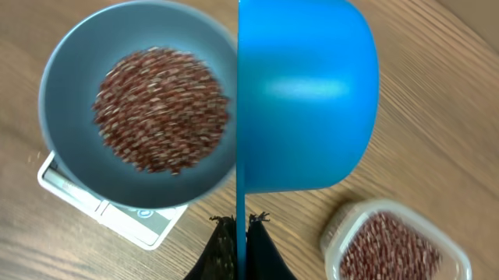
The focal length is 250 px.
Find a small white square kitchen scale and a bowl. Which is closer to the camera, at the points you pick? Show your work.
Small white square kitchen scale: pixel (144, 225), depth ≈ 28.1 cm
Bowl: pixel (136, 26), depth ≈ 21.9 cm
Depths: 21.9 < 28.1
Closer: bowl
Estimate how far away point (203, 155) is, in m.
0.255
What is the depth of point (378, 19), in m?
0.331
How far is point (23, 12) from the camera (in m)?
0.275
